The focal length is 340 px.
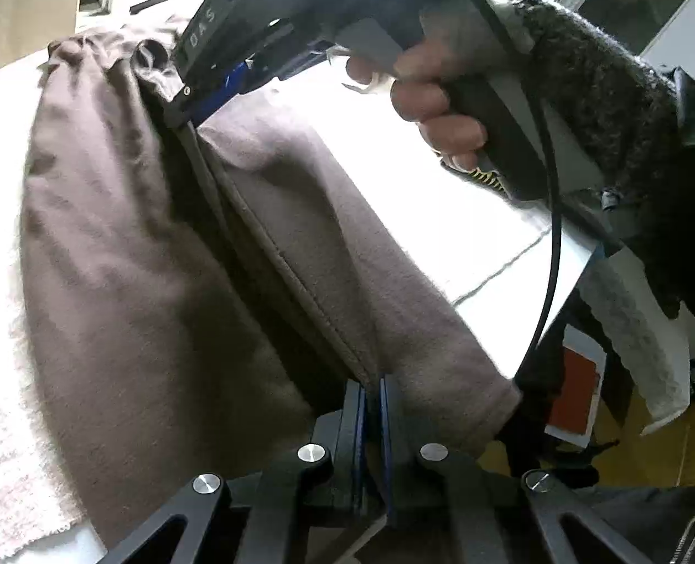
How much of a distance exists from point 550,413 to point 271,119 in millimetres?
802

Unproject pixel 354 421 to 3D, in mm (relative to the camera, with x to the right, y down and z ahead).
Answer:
(2, 44, 101)

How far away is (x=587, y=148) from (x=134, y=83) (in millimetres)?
290

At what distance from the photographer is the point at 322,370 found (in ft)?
0.49

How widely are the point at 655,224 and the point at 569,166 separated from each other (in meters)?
0.04

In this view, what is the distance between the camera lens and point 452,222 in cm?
27.9

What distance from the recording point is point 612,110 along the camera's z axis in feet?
0.26

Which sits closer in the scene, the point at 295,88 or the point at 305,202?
the point at 305,202

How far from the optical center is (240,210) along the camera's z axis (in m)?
0.16

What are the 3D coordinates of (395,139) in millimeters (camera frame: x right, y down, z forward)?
(46, -144, 321)

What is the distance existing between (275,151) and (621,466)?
121.2 cm

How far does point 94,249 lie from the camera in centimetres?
13.4

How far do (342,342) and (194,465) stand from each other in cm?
8.2

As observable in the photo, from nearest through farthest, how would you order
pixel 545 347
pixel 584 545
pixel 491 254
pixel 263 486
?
pixel 584 545 < pixel 263 486 < pixel 491 254 < pixel 545 347

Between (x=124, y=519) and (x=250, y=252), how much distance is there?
0.13 m

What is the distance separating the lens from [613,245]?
0.41 metres

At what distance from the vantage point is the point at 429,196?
28.7 centimetres

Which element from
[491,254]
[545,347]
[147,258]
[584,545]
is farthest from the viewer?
[545,347]

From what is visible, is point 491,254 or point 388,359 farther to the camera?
point 491,254

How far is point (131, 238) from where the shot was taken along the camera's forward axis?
147 millimetres

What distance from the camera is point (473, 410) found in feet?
0.47

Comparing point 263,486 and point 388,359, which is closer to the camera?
point 263,486

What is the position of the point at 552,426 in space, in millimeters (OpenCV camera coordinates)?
(475, 337, 640)
